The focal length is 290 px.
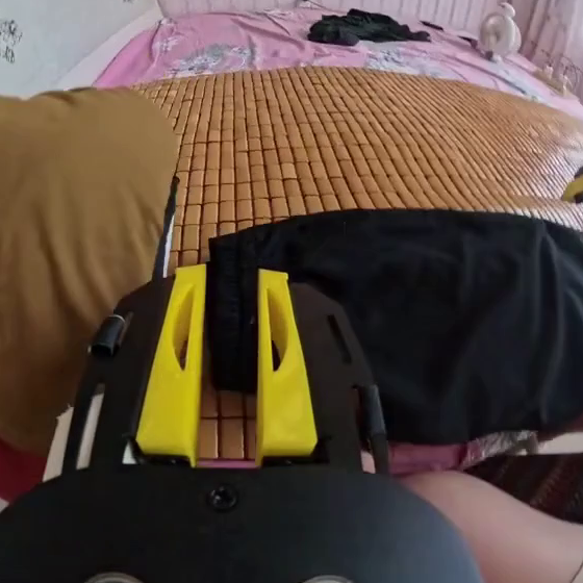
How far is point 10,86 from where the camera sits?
0.32 metres

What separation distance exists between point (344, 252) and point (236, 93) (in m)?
0.54

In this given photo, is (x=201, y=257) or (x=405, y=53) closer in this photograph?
(x=201, y=257)

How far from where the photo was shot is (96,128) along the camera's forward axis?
16.5cm

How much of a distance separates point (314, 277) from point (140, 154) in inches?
8.69

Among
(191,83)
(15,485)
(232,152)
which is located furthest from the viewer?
(191,83)

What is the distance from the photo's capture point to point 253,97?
1.967 ft

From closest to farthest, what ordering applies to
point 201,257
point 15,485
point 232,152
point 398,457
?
point 15,485 < point 398,457 < point 201,257 < point 232,152

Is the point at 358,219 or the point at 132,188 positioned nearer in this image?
the point at 132,188

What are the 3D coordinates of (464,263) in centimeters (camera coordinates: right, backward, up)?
(23.2, -35.9, 3.2)

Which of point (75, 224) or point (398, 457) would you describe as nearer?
point (75, 224)

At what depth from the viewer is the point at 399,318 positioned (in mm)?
318

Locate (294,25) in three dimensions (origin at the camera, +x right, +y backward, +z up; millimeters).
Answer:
(78, -1010, 1212)

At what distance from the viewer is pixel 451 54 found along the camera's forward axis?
0.95 metres

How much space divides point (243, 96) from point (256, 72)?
177mm

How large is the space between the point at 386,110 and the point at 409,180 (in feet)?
0.84

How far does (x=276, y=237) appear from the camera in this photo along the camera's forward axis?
36.0 centimetres

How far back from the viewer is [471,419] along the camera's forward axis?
0.888ft

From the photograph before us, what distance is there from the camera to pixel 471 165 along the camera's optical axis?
520mm

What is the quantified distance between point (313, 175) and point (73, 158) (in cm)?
37.6

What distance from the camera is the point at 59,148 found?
0.472 ft

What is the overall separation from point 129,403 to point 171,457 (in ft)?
0.06

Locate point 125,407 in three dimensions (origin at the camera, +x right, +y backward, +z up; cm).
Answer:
(-4.0, -6.2, -3.0)
